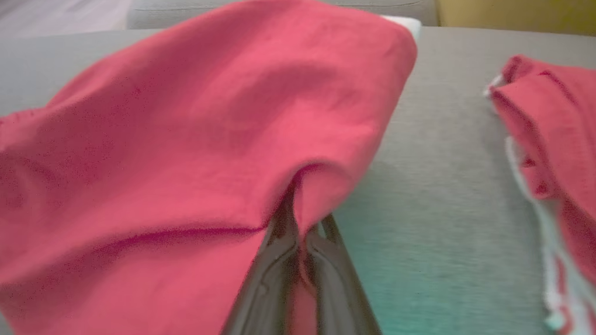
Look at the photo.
<question>If I'm looking through this camera, how far away is pixel (422, 261)? Answer in centimetres.</question>
<answer>12.8 centimeters.</answer>
<question>Where along the depth axis is pixel (11, 66), counting from the camera? Answer in centimetres.</question>
<answer>29.5 centimeters.</answer>
<question>So how far away from us is pixel (408, 319) in this picture? Answer in centimetres.</question>
<answer>11.4 centimeters.</answer>
<question>Estimate the camera's range to pixel (349, 91). Answer in centimetres.</question>
<answer>9.0 centimeters.</answer>
<question>What is the distance between the camera and pixel (408, 160)? Answer in centimetres.</question>
<answer>16.5 centimeters.</answer>
